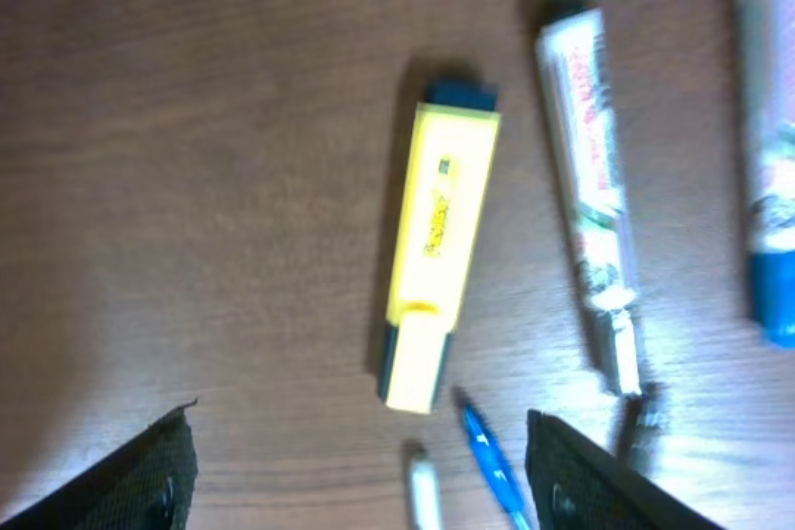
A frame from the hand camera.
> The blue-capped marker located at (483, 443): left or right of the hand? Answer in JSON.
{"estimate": "right"}
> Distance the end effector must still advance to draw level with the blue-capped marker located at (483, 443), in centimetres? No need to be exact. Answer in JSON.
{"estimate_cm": 8}
